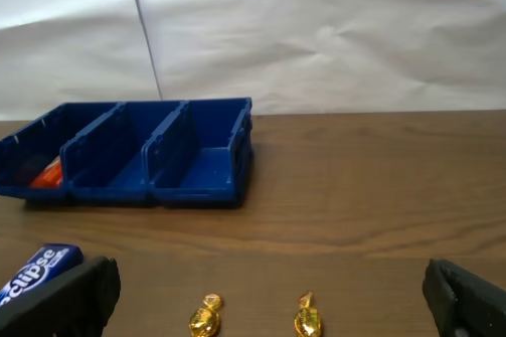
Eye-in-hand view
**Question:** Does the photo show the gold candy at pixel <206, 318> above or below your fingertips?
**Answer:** The gold candy at pixel <206, 318> appears below the fingertips in the photo.

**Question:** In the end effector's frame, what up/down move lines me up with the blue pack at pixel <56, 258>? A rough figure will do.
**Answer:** In the tool frame, the vertical correction needed to align with the blue pack at pixel <56, 258> is 15 cm down.

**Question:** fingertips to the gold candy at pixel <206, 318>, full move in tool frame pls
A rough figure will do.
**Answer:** Go 6 cm to the left, 16 cm down and 9 cm forward.

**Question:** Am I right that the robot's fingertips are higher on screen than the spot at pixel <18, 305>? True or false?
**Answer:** True.

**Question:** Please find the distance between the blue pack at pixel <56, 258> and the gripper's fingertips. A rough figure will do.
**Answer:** Looks like 29 cm.

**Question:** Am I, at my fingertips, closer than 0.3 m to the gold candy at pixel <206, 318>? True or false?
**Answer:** True

